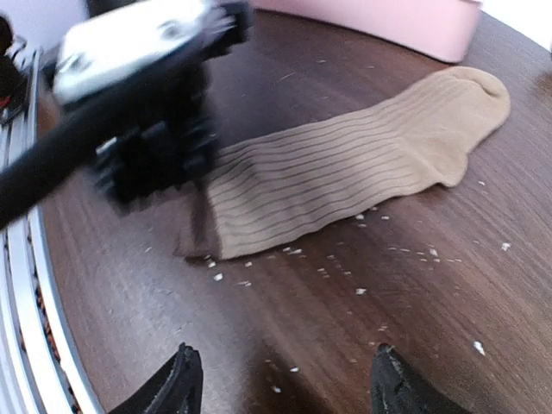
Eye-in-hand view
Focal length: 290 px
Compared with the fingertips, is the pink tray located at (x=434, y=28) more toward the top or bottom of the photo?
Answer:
Top
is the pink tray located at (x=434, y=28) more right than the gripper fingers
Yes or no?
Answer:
Yes
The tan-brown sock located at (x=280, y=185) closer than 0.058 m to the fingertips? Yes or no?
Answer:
No
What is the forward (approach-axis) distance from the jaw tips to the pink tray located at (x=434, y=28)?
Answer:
About 21.4 cm
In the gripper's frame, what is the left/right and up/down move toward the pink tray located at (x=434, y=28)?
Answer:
Right by 14.9 cm, up by 15.7 cm
